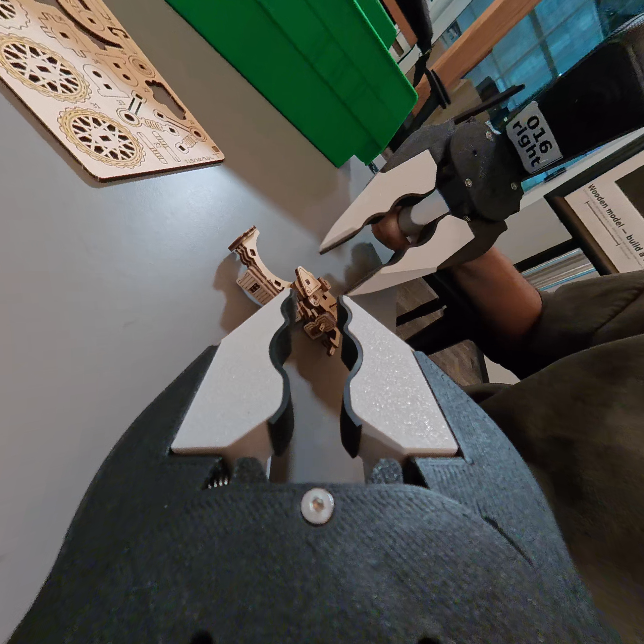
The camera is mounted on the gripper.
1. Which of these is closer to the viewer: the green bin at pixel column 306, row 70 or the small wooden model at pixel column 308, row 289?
Should be the small wooden model.
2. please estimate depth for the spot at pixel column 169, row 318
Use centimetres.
That's 12.8 centimetres.
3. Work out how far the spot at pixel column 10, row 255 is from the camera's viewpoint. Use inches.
Somewhere near 3.9 inches.
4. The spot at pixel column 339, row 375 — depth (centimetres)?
Maybe 19.3 centimetres.
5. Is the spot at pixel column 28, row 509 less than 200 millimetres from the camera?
Yes.
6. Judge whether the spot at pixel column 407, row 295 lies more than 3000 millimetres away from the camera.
No.
